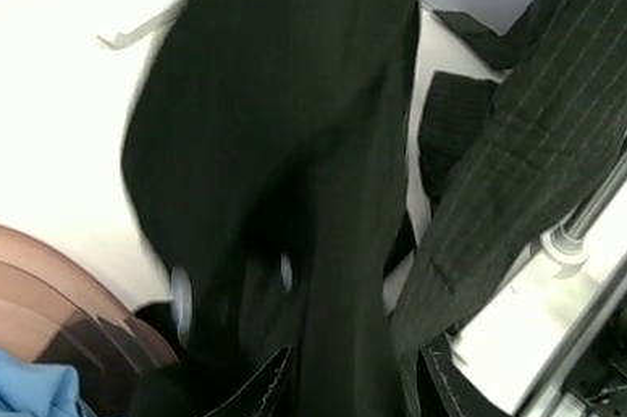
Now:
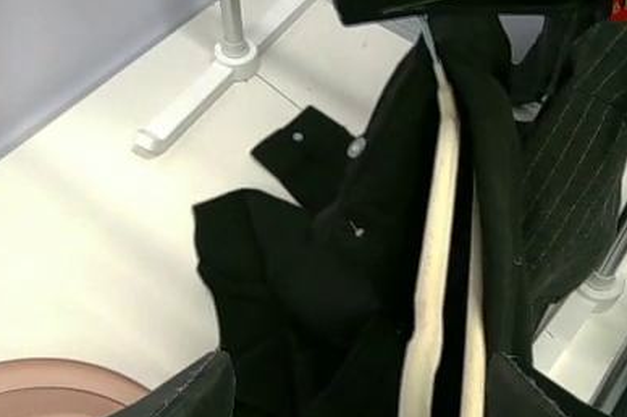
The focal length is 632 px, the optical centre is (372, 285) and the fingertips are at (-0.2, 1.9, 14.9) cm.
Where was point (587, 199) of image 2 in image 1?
[610, 94]
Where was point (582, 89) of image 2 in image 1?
out of view
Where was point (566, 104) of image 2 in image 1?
out of view
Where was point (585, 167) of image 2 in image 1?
[618, 51]
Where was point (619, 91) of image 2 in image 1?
out of view
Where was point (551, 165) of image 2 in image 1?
[582, 45]
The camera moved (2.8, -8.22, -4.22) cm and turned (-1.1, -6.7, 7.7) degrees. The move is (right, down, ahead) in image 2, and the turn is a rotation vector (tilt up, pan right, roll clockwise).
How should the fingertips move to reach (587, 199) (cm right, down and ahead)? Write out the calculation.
In image 1: (610, 94)
Lens distortion: small
With the camera's turn undone = (610, 94) rotated by (1.1, 6.7, -7.7) degrees = (669, 33)
Parallax in y = 33 - 199 = -166 px
Pixels from centre = 33 - 285 = -252 px
Depth = (focal length × move down - pixels from centre × move ahead) / parallax = (632 × (-8.22) - (-252) × (-4.22)) / (-166) = (-5195.04 - 1063.44) / (-166) = -6258.48 / (-166) = 37.7 cm
Right of the camera = (x - centre x) × depth / focal length = (587 - 372) × 37.7 / 632 = 12.8 cm
Down from the camera = (y - centre y) × depth / focal length = (199 - 285) × 37.7 / 632 = -5.1 cm
From the fingertips = (right, down, depth) - fingertips = (12.8, -5.1, 37.7) - (-0.2, 1.9, 14.9) = (13.0, -7.0, 22.8) cm
Would the fingertips close on that exact spot? no
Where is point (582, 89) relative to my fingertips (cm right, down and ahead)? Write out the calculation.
In image 1: out of view, so can't triangulate
Estimated depth ≈ 32.4 cm
Right of the camera = (x - centre x) × depth / focal length = (582 - 372) × 32.4 / 632 = 10.8 cm
Down from the camera = (y - centre y) × depth / focal length = (89 - 285) × 32.4 / 632 = -10.0 cm
From the fingertips = (right, down, depth) - fingertips = (10.8, -10.0, 32.4) - (-0.2, 1.9, 14.9) = (11.0, -11.9, 17.5) cm
Would the fingertips close on that exact spot? no
